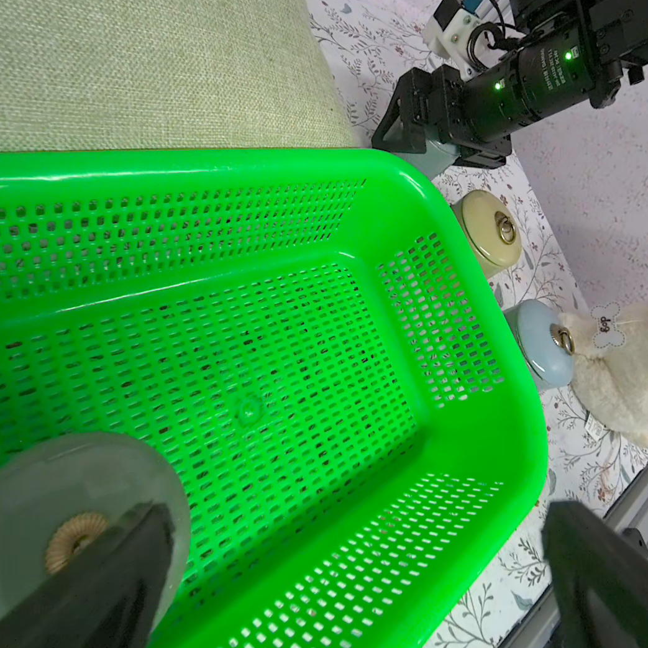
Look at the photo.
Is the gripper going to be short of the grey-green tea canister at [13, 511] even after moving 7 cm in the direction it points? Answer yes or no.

No

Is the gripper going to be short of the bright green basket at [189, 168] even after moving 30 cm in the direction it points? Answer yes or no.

No

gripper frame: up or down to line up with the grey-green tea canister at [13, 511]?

Down

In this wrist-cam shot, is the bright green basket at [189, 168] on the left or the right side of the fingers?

left

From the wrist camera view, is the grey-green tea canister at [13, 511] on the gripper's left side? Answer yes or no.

Yes

